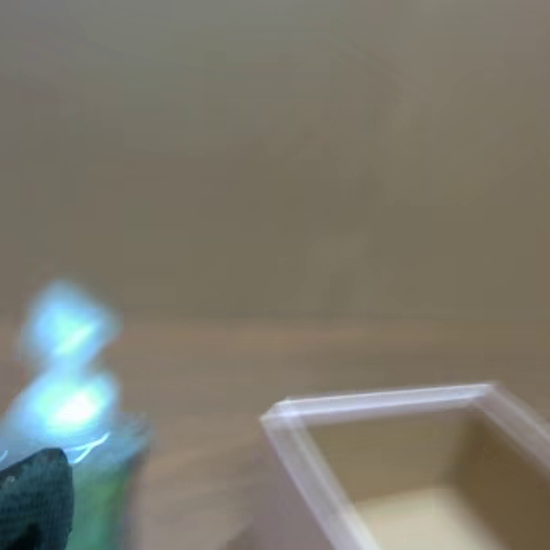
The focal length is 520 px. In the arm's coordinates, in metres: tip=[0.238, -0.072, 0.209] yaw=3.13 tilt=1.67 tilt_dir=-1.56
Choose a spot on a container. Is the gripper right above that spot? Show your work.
Container: at (377, 409)
Going straight down, the gripper lands: below the image
Gap right in the image ≈ 0.065 m
Gap up in the image ≈ 0.236 m
Image right, in the arm's axes = (cos(yaw), sin(yaw)) = (cos(3.13), sin(3.13)) = (-1.000, 0.012)
Image up, in the arm's axes = (-sin(yaw), cos(yaw)) = (-0.012, -1.000)
Move = gap right × image right + gap up × image up = 0.065 × (-1.000, 0.012) + 0.236 × (-0.012, -1.000) = (-0.068, -0.235) m
Target = tip + move = (0.238, -0.072) + (-0.068, -0.235) = (0.170, -0.307) m
Length of the move = √((-0.068)² + (-0.235)²) = 0.245 m
Lined up (within 0.02 m)? 0.245 ≥ 0.02, so no
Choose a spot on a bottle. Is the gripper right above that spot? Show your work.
Bottle: at (57, 401)
Going straight down, the gripper lands: below the image
Gap right in the image ≈ -0.107 m
Gap up in the image ≈ 0.130 m
Image right, in the arm's axes = (cos(yaw), sin(yaw)) = (cos(3.13), sin(3.13)) = (-1.000, 0.012)
Image up, in the arm's axes = (-sin(yaw), cos(yaw)) = (-0.012, -1.000)
Move = gap right × image right + gap up × image up = -0.107 × (-1.000, 0.012) + 0.130 × (-0.012, -1.000) = (0.105, -0.131) m
Target = tip + move = (0.238, -0.072) + (0.105, -0.131) = (0.343, -0.203) m
Length of the move = √(0.105² + (-0.131)²) = 0.168 m
Lined up (within 0.02 m)? 0.168 ≥ 0.02, so no
